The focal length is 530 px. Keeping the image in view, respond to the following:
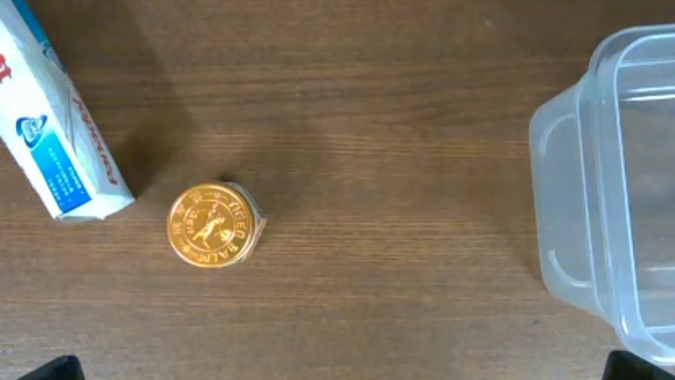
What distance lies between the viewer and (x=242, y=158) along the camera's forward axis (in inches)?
11.59

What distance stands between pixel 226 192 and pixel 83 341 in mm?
127

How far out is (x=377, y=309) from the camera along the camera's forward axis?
29.2cm

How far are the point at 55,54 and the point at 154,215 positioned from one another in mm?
105

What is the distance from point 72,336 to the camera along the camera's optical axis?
0.937 ft

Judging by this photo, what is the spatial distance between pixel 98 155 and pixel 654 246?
307mm

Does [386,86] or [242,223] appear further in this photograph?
[386,86]

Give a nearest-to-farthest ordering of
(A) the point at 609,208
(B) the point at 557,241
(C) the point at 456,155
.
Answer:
(A) the point at 609,208 < (B) the point at 557,241 < (C) the point at 456,155

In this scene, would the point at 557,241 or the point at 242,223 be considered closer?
the point at 242,223

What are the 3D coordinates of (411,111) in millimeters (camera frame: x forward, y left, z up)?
(299, -42, 45)

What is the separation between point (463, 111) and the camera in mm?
300

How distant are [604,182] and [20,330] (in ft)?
0.974

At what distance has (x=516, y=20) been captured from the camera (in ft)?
0.999

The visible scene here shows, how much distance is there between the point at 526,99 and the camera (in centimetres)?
30.1

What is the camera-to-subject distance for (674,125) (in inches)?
11.90

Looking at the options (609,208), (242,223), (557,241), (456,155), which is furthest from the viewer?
(456,155)

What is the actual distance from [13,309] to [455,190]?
25.0 cm

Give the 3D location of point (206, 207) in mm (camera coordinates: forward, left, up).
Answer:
(239, 59, -8)

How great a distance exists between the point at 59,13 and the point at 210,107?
9.9 centimetres

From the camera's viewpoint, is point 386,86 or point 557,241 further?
point 386,86

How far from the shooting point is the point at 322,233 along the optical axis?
11.54 inches

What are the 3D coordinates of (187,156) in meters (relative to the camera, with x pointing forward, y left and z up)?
(0.294, 0.083, 0.018)

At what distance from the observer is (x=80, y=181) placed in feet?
0.794
